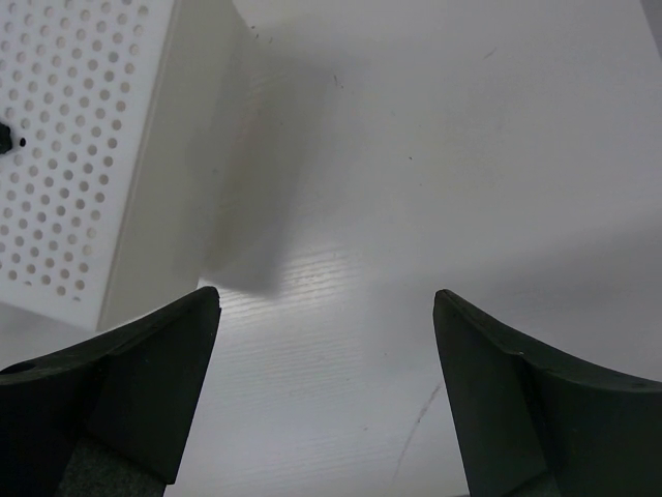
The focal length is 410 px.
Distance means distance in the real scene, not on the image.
As the crow flies, the spot at (338, 239) to the spot at (74, 198) is 0.183 meters.
The camera is separated from the spot at (338, 239) by 0.327 meters.
Seen from the camera, the spot at (183, 305) lies at a depth of 0.121 meters.
Measured from the camera, the spot at (74, 198) is 0.202 meters away.
The distance from the camera to the spot at (26, 343) comes out to 0.377 meters.
